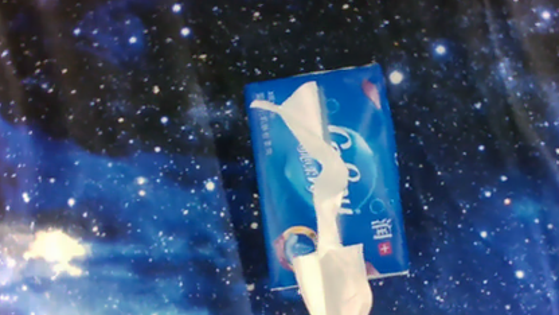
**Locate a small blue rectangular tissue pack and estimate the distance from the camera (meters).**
(364, 162), 0.386m

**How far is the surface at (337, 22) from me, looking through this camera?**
0.450m

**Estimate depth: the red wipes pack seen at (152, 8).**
I can't spot any red wipes pack.

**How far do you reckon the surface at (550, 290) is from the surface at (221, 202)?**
0.246m

